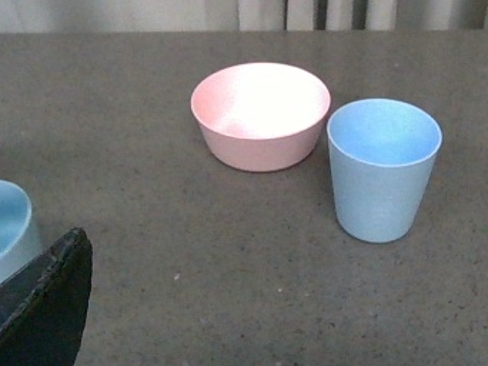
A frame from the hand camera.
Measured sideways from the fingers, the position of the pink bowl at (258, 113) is 2.7 cm left.
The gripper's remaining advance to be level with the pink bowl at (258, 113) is 39.6 cm.
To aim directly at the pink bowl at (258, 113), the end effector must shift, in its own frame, down.
